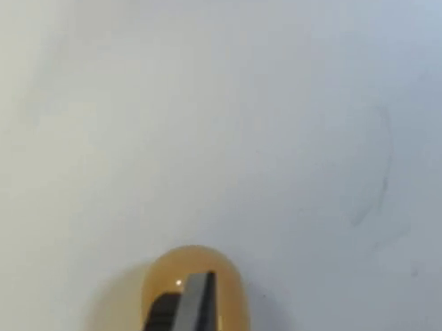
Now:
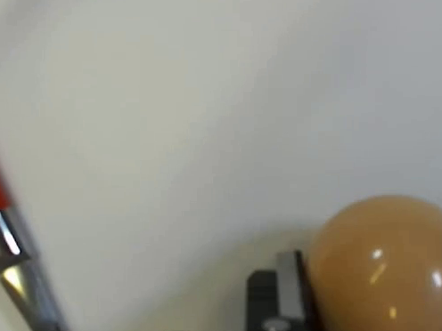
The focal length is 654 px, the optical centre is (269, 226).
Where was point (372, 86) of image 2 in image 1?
[114, 190]
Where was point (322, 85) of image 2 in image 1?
[82, 195]
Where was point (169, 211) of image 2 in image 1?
[0, 291]
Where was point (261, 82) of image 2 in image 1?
[42, 200]
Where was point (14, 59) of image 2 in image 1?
out of view
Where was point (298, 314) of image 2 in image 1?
on the gripper
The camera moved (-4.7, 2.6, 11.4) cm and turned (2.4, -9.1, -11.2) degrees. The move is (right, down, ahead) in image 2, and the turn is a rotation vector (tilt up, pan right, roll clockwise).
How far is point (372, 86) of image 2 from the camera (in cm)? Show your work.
In image 1: (114, 190)
Lens distortion: small
Corrected for the turn = (114, 190) rotated by (-2.4, 9.1, 11.2) degrees = (227, 199)
Parallax in x = 227 − 372 = -145 px
Pixels from centre = 227 − 269 = -42 px
Depth = (focal length × move right − pixels from centre × move ahead) / parallax = (654 × (-4.7) − (-42) × 11.4) / (-145) = (-3073.8 − (-478.8)) / (-145) = -2595 / (-145) = 17.9 cm
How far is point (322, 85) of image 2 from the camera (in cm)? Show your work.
In image 1: (82, 195)
Lens distortion: small
Corrected for the turn = (82, 195) rotated by (-2.4, 9.1, 11.2) degrees = (197, 198)
Parallax in x = 197 − 322 = -125 px
Pixels from centre = 197 − 269 = -72 px
Depth = (focal length × move right − pixels from centre × move ahead) / parallax = (654 × (-4.7) − (-72) × 11.4) / (-125) = (-3073.8 − (-820.8)) / (-125) = -2253 / (-125) = 18.0 cm
